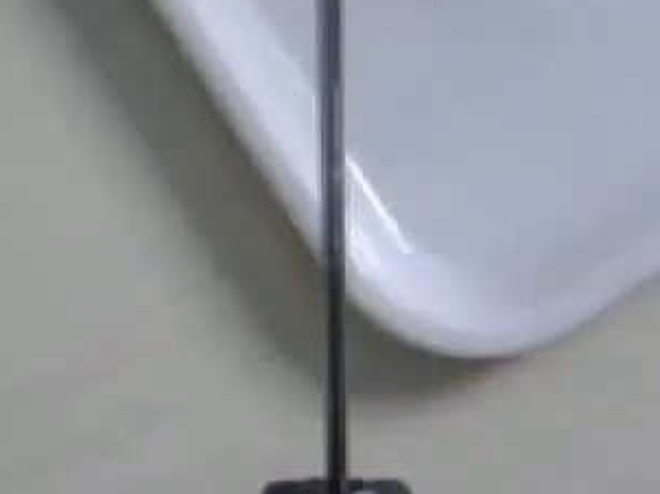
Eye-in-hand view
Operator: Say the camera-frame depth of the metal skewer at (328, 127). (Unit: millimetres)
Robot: That's 204 millimetres.
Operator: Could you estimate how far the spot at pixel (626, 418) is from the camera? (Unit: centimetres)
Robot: 20.2 centimetres or so.
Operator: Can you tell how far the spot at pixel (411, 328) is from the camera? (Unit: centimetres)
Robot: About 19.1 centimetres.
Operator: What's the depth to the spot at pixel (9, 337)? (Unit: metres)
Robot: 0.190 metres.
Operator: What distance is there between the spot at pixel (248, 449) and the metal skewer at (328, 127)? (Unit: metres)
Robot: About 0.062 metres apart.
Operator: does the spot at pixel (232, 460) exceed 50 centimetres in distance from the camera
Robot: nope
